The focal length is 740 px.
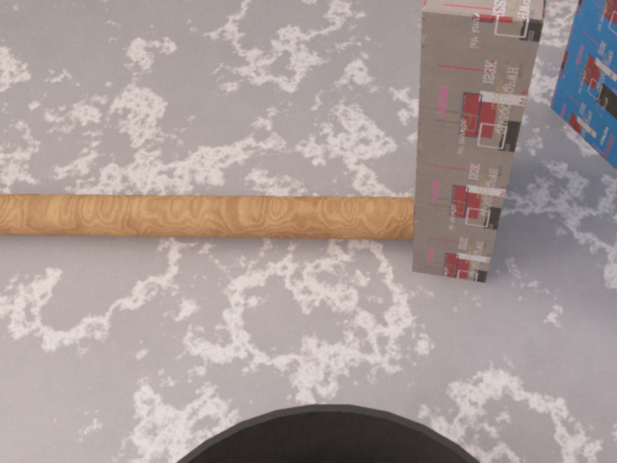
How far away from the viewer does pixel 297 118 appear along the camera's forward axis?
19.38 inches

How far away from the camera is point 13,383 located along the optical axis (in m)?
0.415

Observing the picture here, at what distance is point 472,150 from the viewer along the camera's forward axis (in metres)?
0.318

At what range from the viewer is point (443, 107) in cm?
29.9

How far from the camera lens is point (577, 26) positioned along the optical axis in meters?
0.412

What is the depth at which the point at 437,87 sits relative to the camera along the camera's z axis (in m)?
0.290

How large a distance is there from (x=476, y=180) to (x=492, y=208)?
23 millimetres

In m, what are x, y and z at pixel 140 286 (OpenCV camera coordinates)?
(-0.098, 0.032, 0.439)

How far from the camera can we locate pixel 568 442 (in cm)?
36.7

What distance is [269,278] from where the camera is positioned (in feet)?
1.419

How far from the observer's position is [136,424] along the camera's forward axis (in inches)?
15.58

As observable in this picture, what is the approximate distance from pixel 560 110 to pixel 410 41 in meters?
0.117

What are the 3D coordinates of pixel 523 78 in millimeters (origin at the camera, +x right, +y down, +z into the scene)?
(80, -57, 275)

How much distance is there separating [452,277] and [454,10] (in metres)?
0.195

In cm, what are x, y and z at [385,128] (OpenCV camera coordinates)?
(5.0, -6.7, 48.1)

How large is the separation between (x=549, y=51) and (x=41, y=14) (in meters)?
0.372
